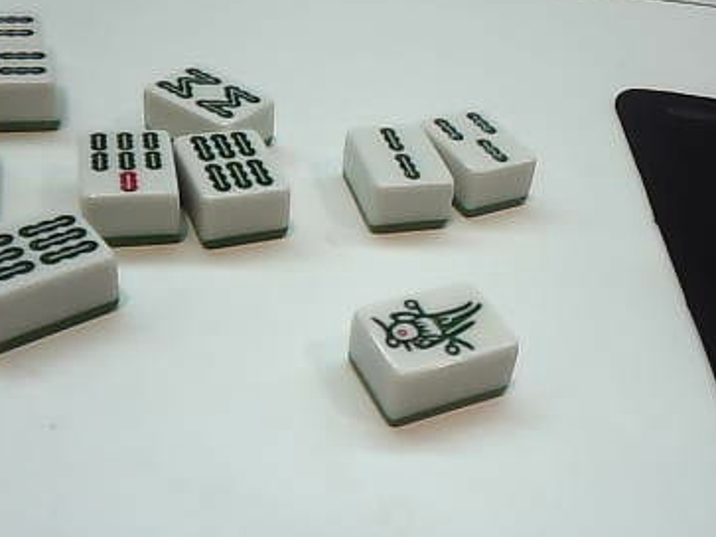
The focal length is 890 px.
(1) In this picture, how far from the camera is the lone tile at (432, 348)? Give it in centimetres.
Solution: 26.5 centimetres
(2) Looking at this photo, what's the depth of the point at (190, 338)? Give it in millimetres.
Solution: 289 millimetres
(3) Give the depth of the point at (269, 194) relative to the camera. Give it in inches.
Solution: 12.6 inches
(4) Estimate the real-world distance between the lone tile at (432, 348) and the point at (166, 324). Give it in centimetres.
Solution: 8.8 centimetres
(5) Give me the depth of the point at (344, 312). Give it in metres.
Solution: 0.305 metres
